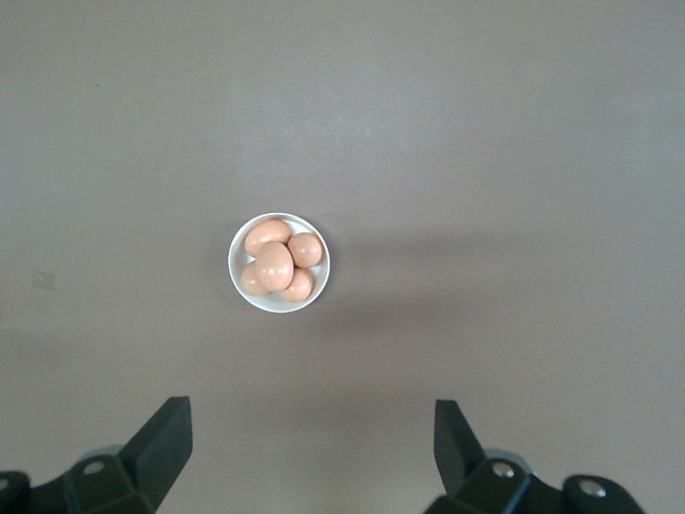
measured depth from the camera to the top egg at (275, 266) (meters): 0.466
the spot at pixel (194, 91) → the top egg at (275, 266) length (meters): 0.236
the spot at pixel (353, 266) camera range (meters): 0.532
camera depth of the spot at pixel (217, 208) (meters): 0.522
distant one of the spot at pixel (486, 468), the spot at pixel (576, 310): spot at pixel (576, 310)
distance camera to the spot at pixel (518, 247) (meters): 0.524
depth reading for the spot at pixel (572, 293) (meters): 0.534
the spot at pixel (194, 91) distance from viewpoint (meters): 0.496
